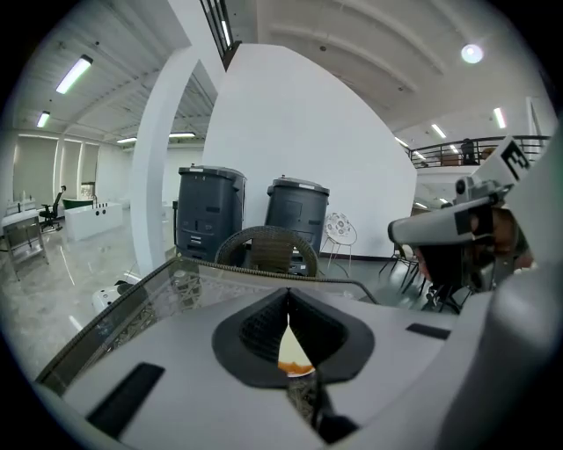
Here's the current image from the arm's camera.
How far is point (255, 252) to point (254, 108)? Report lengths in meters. 2.00 metres.
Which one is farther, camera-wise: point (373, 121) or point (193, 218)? Point (373, 121).
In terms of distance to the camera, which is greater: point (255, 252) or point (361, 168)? Point (361, 168).
